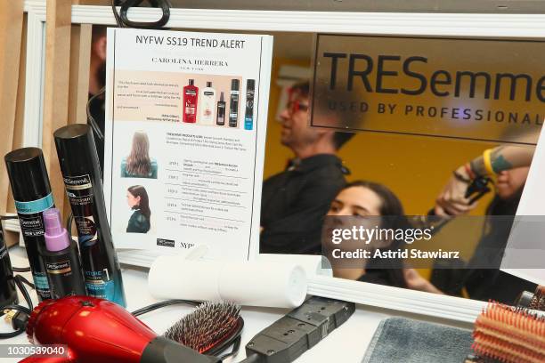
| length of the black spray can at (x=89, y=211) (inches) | 9 |
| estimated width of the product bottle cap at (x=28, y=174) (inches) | 2 |
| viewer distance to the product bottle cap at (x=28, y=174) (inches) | 43 |
